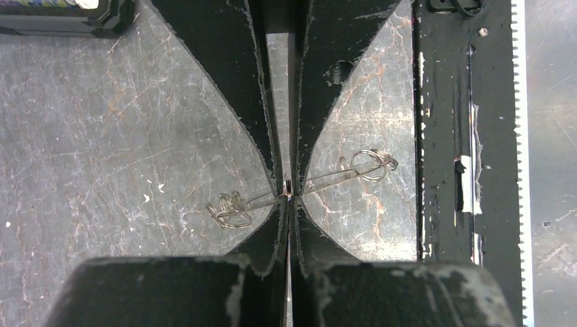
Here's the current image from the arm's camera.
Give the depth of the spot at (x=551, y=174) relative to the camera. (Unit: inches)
Looks like 13.9 inches.

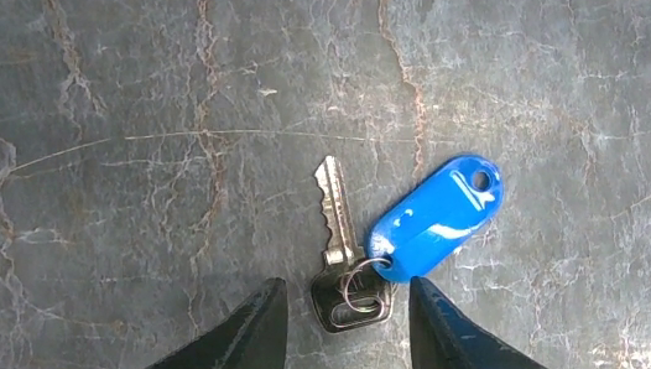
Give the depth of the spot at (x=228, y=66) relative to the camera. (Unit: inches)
Looks like 6.0 inches.

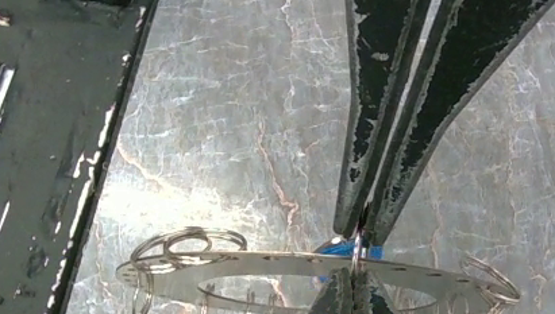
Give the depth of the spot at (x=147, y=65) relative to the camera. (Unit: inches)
Looks like 15.2 inches.

